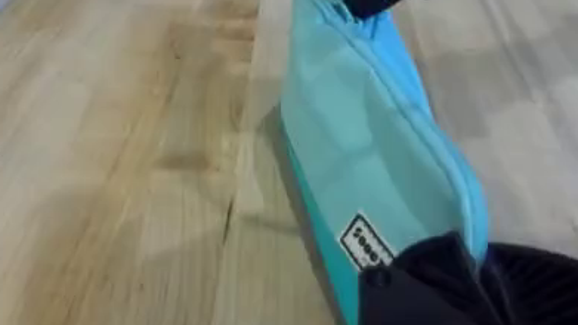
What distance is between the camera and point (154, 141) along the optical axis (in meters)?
0.334

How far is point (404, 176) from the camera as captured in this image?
21.0 centimetres

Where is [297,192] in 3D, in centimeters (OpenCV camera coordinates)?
(0.5, 1.8, 31.4)

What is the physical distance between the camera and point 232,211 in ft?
0.979

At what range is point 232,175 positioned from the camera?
0.320 meters

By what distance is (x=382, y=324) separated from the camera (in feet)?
0.392

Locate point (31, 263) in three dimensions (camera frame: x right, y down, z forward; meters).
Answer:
(-0.118, 0.047, 0.263)

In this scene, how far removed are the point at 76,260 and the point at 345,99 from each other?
0.148 metres

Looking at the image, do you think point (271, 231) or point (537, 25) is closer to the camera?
point (271, 231)

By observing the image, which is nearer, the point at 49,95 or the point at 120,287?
the point at 120,287

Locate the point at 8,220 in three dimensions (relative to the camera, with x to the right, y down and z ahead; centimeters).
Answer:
(-13.6, 2.9, 28.0)

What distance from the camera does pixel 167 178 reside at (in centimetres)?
31.2

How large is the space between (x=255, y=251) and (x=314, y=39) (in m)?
0.111

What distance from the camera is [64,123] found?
337 mm

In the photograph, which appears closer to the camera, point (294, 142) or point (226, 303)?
point (226, 303)

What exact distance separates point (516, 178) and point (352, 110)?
0.171 m

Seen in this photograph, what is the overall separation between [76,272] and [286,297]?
9.8 centimetres

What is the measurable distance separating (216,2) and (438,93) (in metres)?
0.199

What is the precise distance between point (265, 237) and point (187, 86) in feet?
0.457

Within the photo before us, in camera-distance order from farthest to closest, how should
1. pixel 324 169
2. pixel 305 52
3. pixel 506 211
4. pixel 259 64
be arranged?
pixel 259 64 → pixel 506 211 → pixel 305 52 → pixel 324 169

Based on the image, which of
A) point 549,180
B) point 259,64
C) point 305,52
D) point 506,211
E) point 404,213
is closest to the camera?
point 404,213

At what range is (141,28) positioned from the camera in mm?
424

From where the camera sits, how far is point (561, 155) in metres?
0.371
